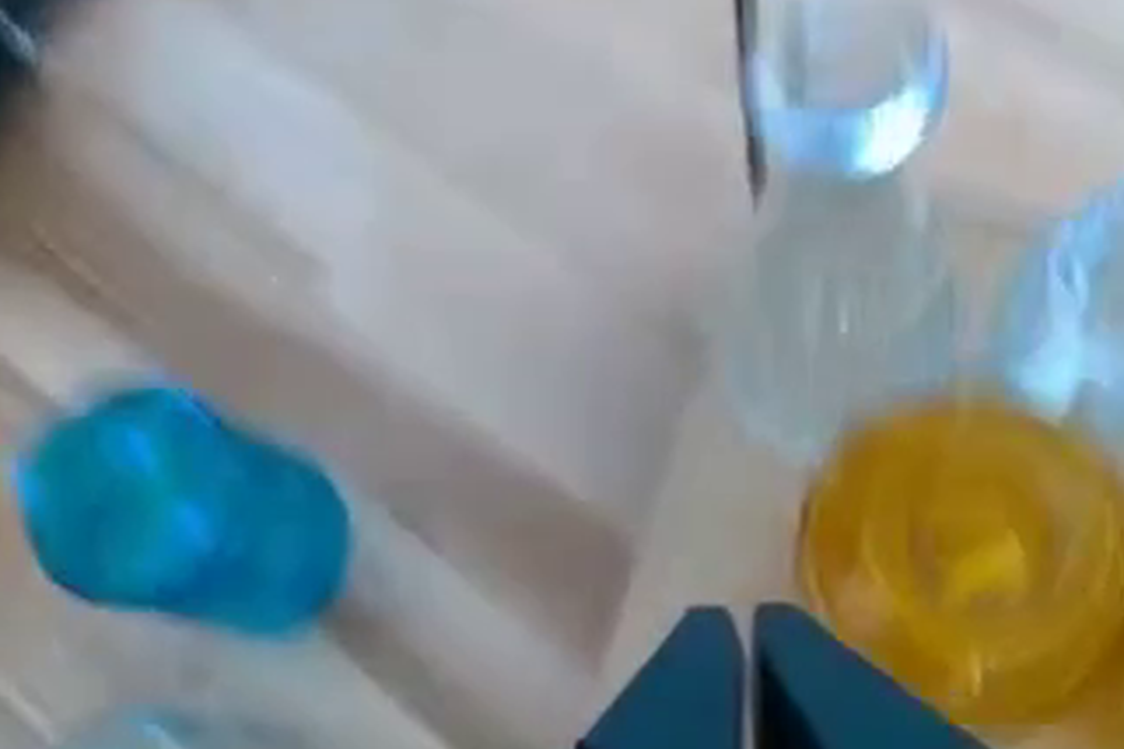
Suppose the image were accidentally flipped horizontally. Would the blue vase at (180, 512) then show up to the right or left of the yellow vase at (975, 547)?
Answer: Right
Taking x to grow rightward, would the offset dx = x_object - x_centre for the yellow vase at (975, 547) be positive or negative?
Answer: Positive
